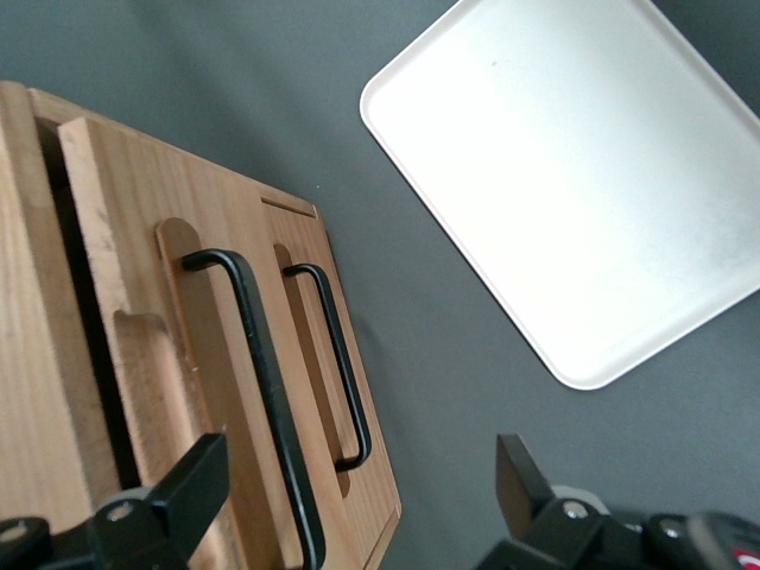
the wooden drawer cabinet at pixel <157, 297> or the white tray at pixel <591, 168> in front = The wooden drawer cabinet.
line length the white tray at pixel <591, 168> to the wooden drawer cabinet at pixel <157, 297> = 387 mm.
